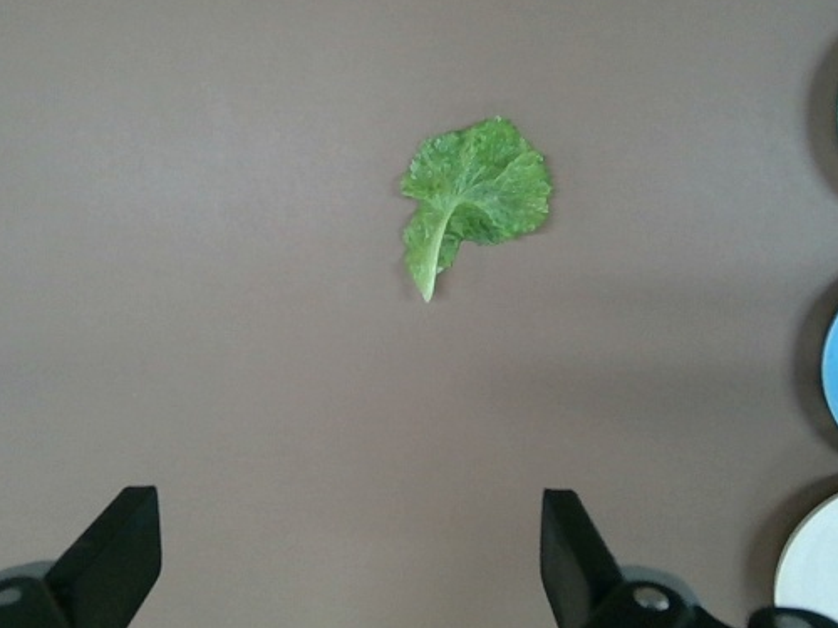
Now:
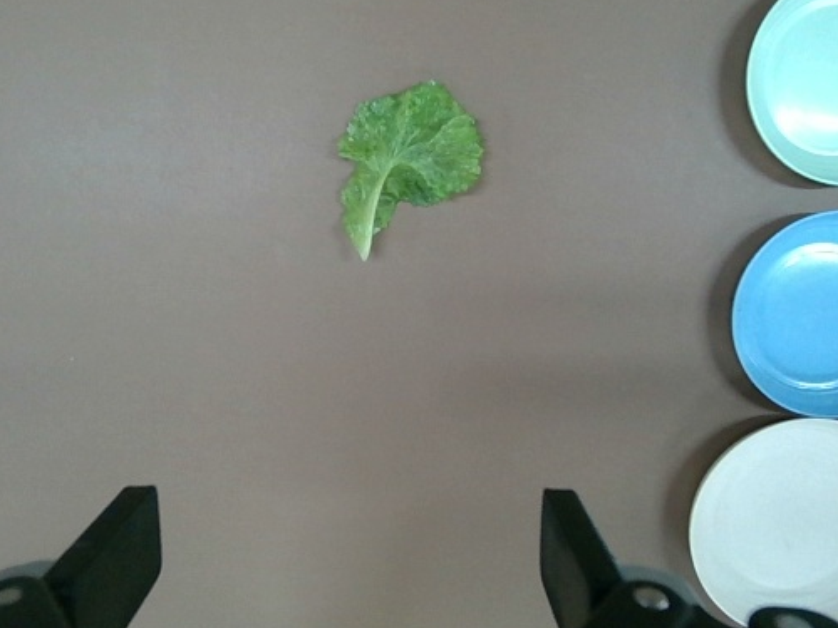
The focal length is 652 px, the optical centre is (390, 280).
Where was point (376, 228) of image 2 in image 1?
[439, 268]
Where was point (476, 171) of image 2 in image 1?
[544, 210]
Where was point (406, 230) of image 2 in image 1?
[470, 269]
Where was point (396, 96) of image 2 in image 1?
[460, 132]
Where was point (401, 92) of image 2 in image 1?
[466, 129]
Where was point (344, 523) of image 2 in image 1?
[404, 569]
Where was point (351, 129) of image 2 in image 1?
[413, 167]
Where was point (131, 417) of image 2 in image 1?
[191, 456]
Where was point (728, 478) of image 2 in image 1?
[819, 536]
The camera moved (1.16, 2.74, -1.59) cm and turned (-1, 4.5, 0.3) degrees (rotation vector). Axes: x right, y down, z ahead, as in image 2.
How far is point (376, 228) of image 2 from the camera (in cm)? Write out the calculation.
In image 1: (439, 268)
Lens distortion: small
With the camera's turn undone = (439, 268) rotated by (1, -4.5, -0.3) degrees = (388, 257)
Disparity in y = 257 - 228 = 29 px
Pixels from centre = 257 - 280 = -23 px
Depth = (focal length * move down - pixels from centre * move ahead) / disparity = (652 * 2.74 - (-23) * (-1.59)) / 29 = (1786.48 - 36.57) / 29 = 1749.91 / 29 = 60.3 cm
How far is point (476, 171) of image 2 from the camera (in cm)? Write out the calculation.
In image 1: (544, 210)
Lens distortion: small
With the camera's turn undone = (544, 210) rotated by (1, -4.5, -0.3) degrees = (491, 199)
Disparity in y = 199 - 171 = 28 px
Pixels from centre = 199 - 280 = -81 px
Depth = (focal length * move down - pixels from centre * move ahead) / disparity = (652 * 2.74 - (-81) * (-1.59)) / 28 = (1786.48 - 128.79) / 28 = 1657.69 / 28 = 59.2 cm
